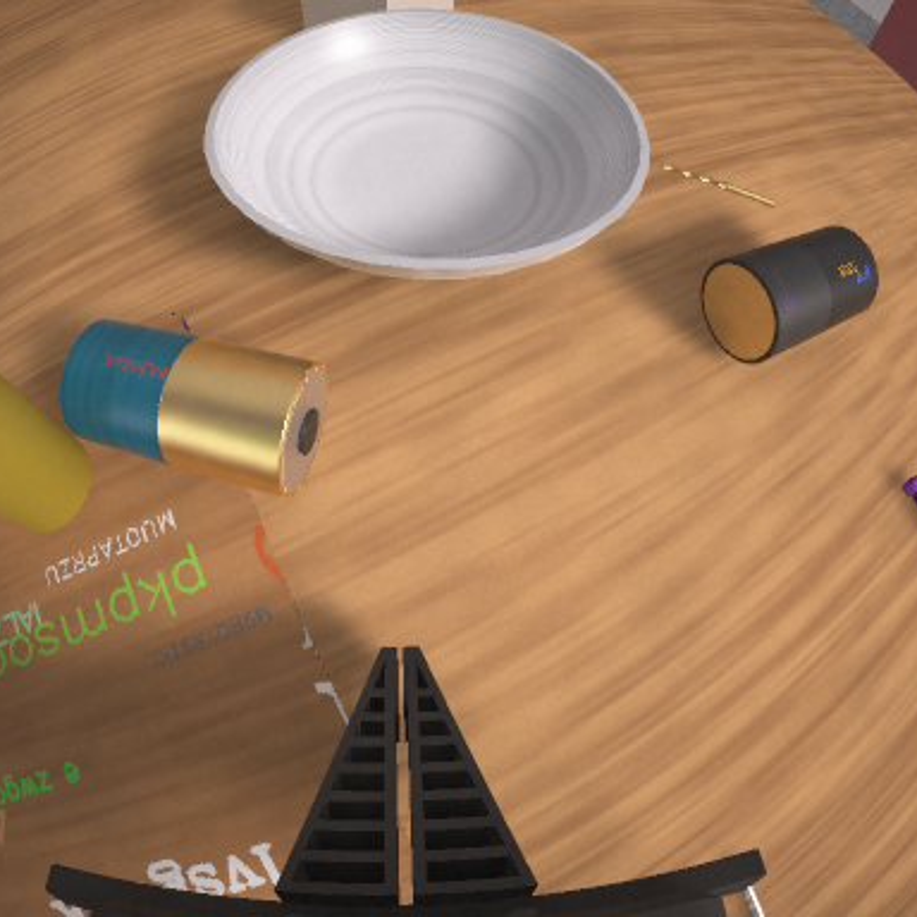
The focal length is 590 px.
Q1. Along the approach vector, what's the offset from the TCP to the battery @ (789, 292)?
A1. About 2.3 inches along the axis.

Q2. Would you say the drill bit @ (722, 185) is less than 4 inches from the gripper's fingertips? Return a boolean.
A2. False

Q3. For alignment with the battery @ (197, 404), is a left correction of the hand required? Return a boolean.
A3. True

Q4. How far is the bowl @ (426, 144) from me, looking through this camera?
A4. 7.5 inches, roughly.

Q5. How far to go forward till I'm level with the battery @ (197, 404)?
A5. It's 1.2 inches.

